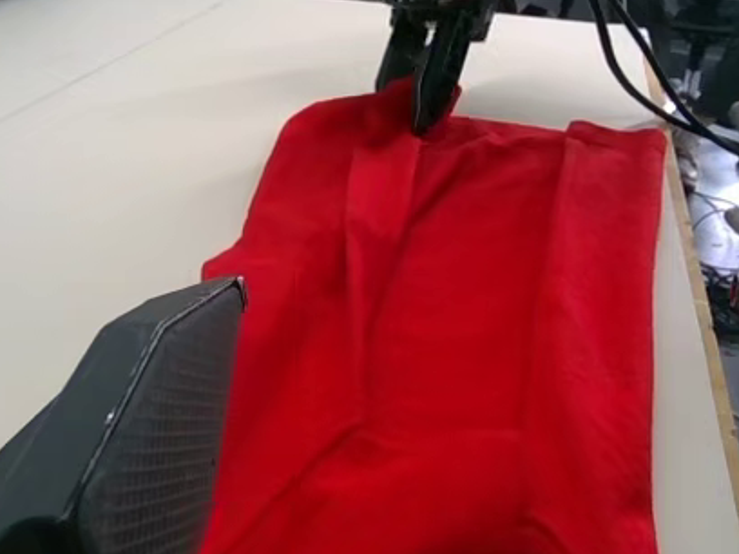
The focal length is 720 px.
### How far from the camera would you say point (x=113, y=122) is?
approximately 43.1 centimetres

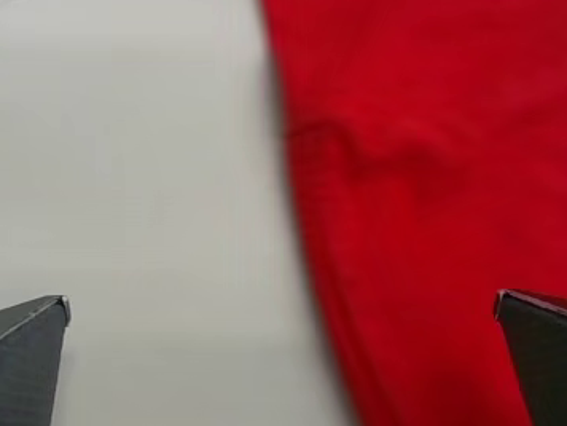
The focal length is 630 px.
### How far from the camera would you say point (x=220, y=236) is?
approximately 12.2 centimetres

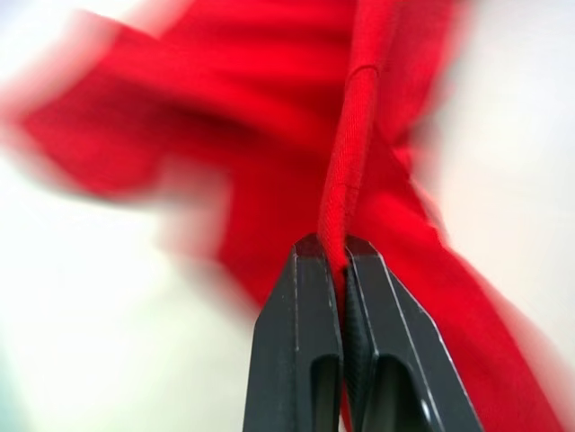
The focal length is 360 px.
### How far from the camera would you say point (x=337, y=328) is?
approximately 6.0 centimetres

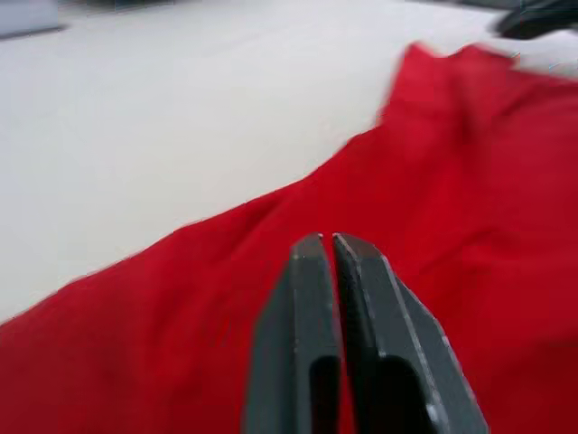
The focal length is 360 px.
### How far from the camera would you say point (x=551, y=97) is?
approximately 26.3 centimetres

